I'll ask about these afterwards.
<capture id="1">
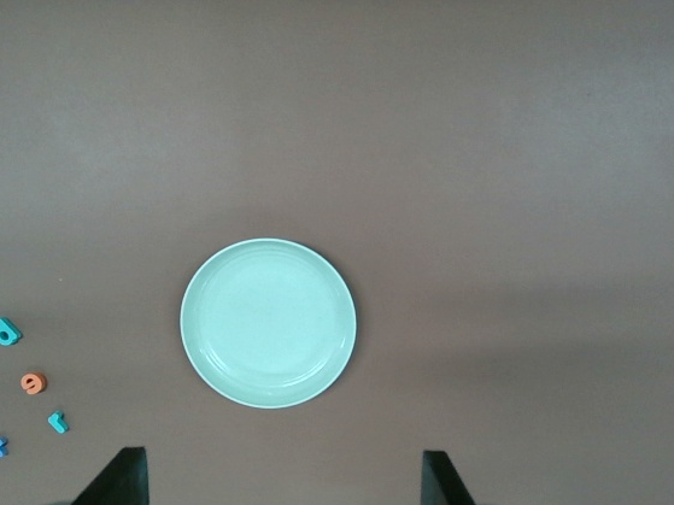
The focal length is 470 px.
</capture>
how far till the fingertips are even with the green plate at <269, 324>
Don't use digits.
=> thirty-eight centimetres
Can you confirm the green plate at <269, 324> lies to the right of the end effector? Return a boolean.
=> false
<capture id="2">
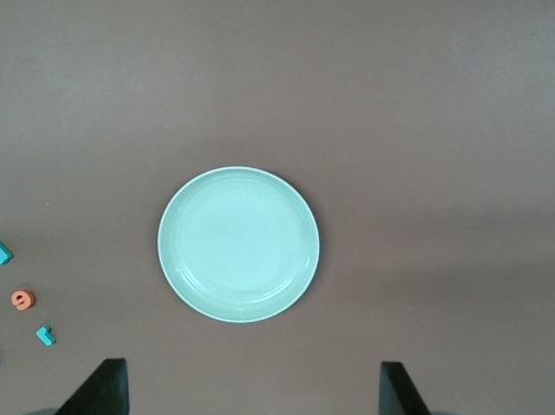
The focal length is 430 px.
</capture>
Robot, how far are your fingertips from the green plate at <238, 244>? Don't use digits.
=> thirty-nine centimetres
